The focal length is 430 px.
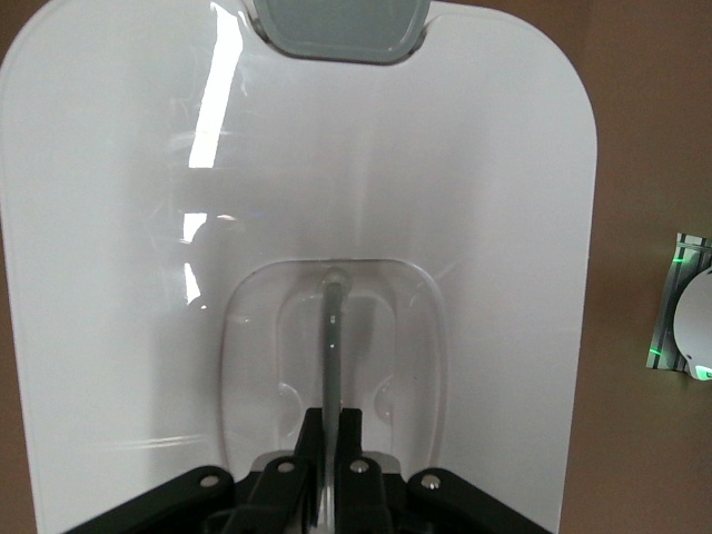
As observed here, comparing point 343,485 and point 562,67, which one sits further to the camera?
point 562,67

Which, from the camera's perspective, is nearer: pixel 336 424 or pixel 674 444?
pixel 336 424

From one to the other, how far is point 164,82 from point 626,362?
2.133 ft

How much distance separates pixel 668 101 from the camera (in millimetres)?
549

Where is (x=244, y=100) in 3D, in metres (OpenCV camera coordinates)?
(-0.046, -0.068, 0.171)

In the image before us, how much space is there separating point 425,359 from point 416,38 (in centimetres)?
13.8

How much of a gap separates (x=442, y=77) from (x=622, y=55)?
47.6cm

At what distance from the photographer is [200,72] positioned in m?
0.165

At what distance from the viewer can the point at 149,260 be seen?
0.178 m

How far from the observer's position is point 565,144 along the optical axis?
0.611 ft

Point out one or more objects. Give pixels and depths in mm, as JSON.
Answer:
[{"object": "grey clip", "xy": [339, 25], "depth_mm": 170}]

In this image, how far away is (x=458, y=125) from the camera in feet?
0.603

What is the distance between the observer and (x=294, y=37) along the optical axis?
0.168 metres

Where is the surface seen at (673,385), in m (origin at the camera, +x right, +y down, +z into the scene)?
(0.456, 0.165, 0.621)

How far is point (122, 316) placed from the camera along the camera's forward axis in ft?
0.581

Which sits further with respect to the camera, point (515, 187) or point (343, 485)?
point (515, 187)

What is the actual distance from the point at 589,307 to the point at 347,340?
483 millimetres

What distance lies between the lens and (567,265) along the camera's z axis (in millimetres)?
195
